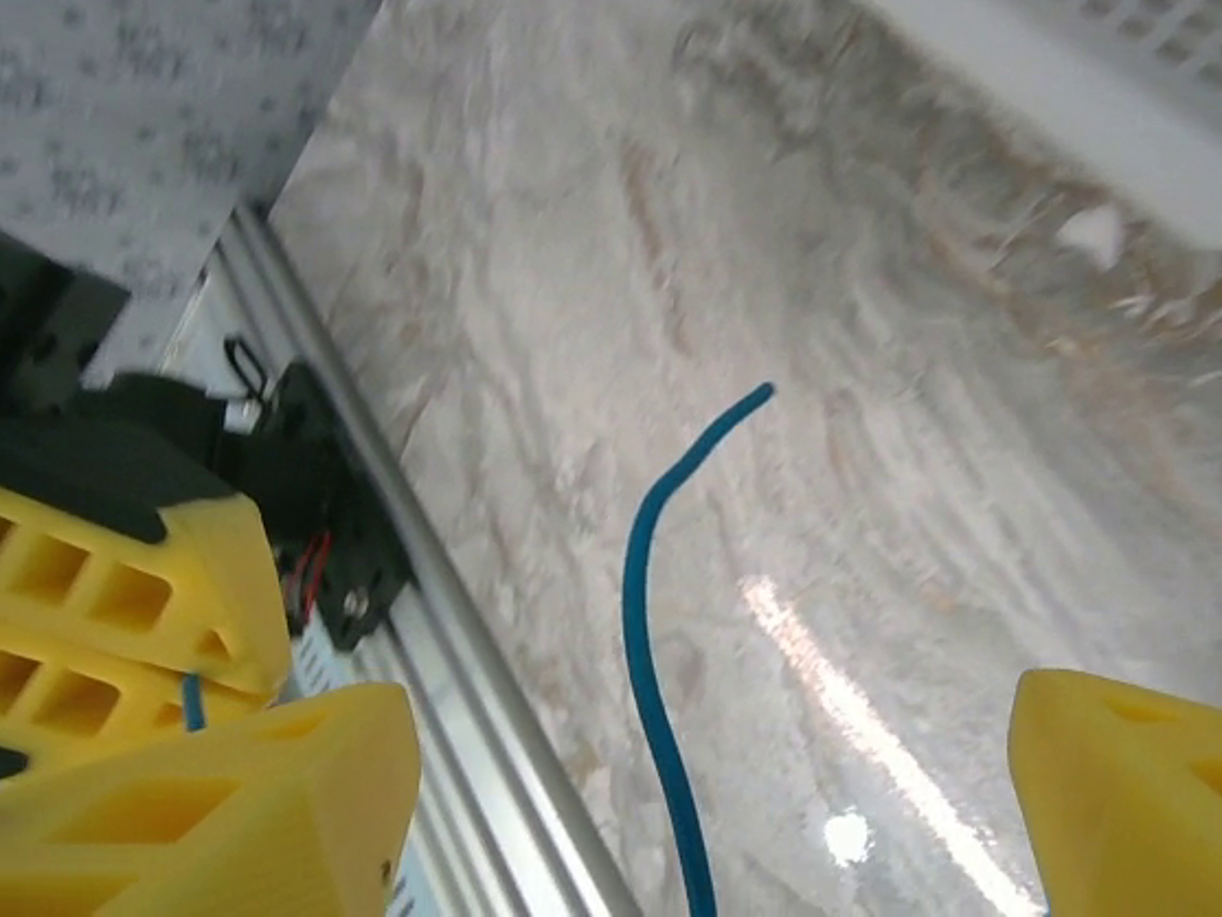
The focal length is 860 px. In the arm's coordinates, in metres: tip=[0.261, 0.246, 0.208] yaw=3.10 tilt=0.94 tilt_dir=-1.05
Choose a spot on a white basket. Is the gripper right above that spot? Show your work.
White basket: pixel (1185, 18)
Going straight down, the gripper lands at: (1114, 678)
Gap right in the image ~ 0.053 m
Gap up in the image ~ 0.189 m
Image right, in the arm's axes = (cos(yaw), sin(yaw)) = (cos(3.10), sin(3.10)) = (-0.999, 0.042)
Image up, in the arm's axes = (-sin(yaw), cos(yaw)) = (-0.042, -0.999)
Move = gap right * image right + gap up * image up = 0.053 * (-0.999, 0.042) + 0.189 * (-0.042, -0.999) = (-0.061, -0.187) m
Goal = tip + move = (0.261, 0.246) + (-0.061, -0.187) = (0.200, 0.059) m
Distance to move = sqrt((-0.061)**2 + (-0.187)**2) = 0.197 m
Lined up (within 0.02 m)? 0.197 >= 0.02, so no
